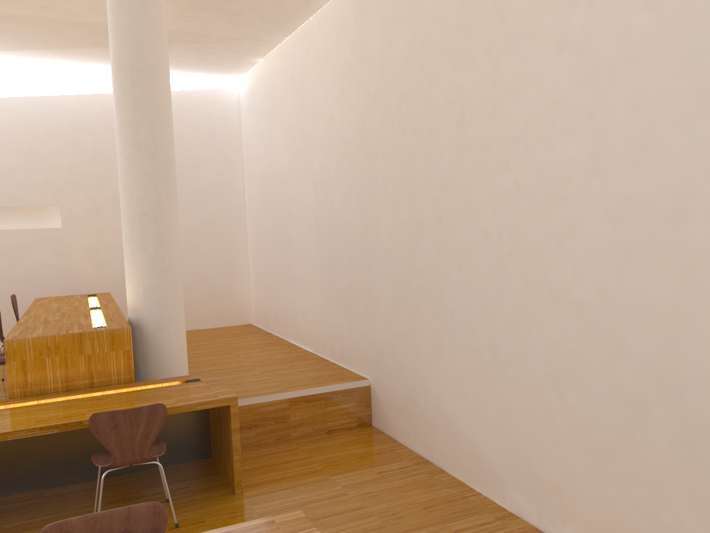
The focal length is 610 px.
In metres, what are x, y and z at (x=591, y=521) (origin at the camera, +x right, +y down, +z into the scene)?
(1.08, 1.17, 2.82)

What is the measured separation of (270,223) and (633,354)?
5212 millimetres

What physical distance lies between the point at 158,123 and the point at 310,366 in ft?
7.88

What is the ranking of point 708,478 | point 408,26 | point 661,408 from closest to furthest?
point 708,478 → point 661,408 → point 408,26

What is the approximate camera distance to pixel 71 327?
4.27 metres

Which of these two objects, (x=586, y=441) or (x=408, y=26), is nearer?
(x=586, y=441)

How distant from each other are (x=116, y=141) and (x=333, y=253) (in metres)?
1.99

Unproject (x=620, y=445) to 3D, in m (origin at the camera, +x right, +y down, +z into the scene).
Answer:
(1.14, 0.77, 2.63)

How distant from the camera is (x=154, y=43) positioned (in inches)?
181

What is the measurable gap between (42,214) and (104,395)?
4.39 m

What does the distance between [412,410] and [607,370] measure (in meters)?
1.88

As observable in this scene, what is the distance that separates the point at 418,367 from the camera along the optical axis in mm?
4203

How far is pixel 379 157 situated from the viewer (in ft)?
14.9

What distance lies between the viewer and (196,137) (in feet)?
25.9

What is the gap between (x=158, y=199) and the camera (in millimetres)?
4644

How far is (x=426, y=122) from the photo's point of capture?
3.90 meters

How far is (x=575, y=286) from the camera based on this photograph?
2815 mm

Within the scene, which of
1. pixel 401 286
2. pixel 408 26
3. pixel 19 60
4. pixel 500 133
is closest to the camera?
pixel 500 133

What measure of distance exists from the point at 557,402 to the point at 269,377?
9.11 feet

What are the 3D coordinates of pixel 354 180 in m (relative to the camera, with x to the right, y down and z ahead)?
(0.00, -0.69, 4.96)

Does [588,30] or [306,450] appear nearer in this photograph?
[588,30]

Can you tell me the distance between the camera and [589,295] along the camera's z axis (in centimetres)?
274

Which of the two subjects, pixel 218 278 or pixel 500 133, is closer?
pixel 500 133
